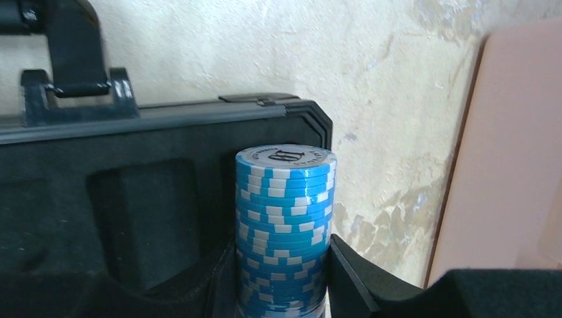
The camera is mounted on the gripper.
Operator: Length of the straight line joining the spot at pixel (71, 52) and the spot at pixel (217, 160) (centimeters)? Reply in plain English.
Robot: Straight-line distance, the spot at pixel (71, 52) to the spot at pixel (217, 160): 7 cm.
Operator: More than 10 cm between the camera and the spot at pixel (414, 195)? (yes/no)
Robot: yes
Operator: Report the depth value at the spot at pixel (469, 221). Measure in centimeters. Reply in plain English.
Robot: The depth of the spot at pixel (469, 221) is 27 cm.
